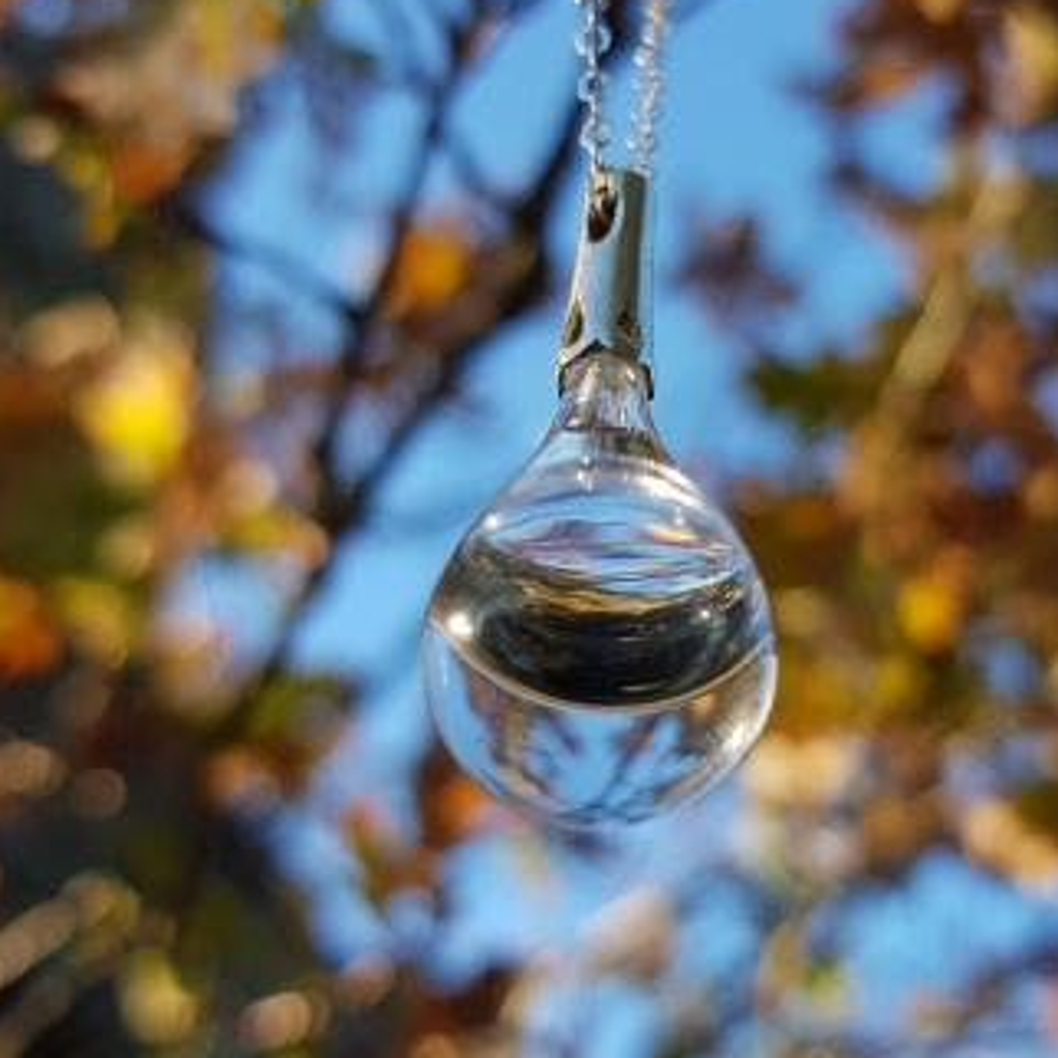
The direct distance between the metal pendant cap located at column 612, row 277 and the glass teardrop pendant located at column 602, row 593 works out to 2.2cm.
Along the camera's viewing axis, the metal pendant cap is 11.8cm out.
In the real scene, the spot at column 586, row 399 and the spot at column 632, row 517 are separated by 1.2cm, point to point.
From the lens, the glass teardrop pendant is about 10.4cm away.
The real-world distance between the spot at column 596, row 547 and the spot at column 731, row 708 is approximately 1.0cm.
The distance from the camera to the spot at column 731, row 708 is 10.7cm.
